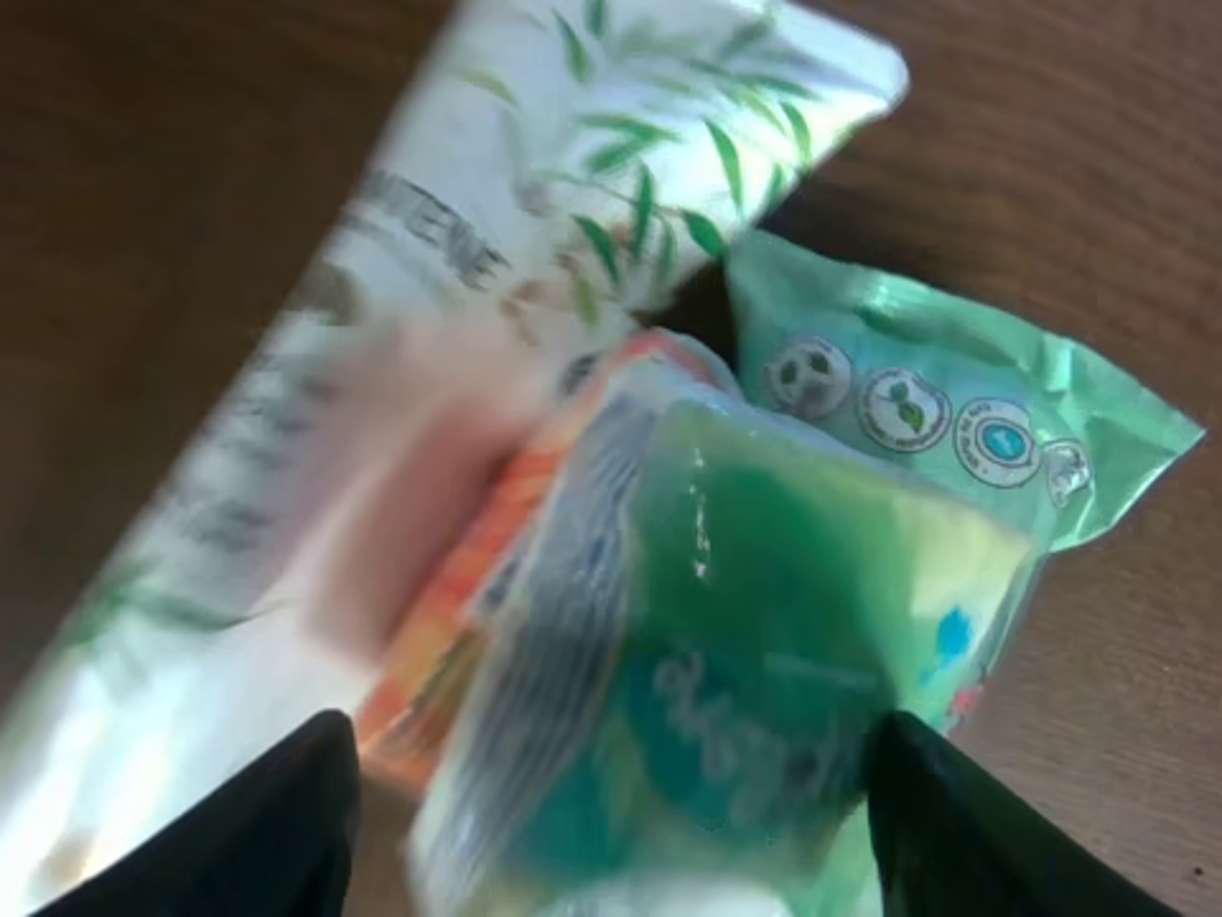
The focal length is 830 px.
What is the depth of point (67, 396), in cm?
16.0
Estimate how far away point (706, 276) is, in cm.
14.8
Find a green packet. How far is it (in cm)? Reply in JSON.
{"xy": [940, 383], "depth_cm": 12.4}
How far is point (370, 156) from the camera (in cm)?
15.9
